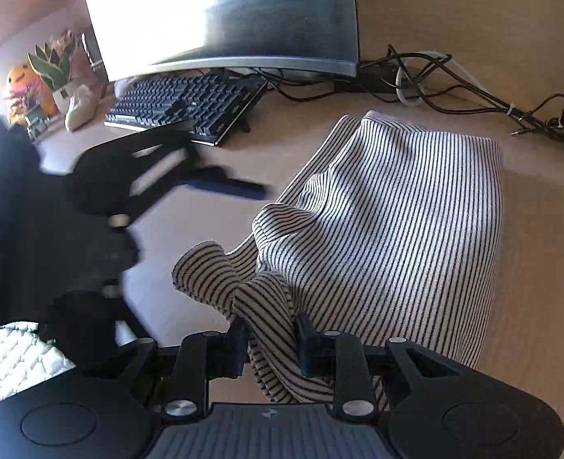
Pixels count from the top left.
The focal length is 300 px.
Estimate the distance from the camera to the black keyboard at x=186, y=101. (in metres) No need to be exact. Answer: 0.44 m
Please give distance of the potted plant at x=53, y=68 from the monitor at x=226, y=16. (in metres) No need to be exact. Answer: 0.84 m
Who's farther from the camera here, the point at x=111, y=299 or the monitor at x=226, y=16? Answer: The monitor at x=226, y=16
What distance is the potted plant at x=53, y=68 from the camera at, in metres? No need to be exact. Answer: 0.69 m
If you measured straight from the point at x=470, y=219 to the black keyboard at x=186, y=101 with a ruler, what would you get, in metres? No need to be exact. Answer: 0.43 m
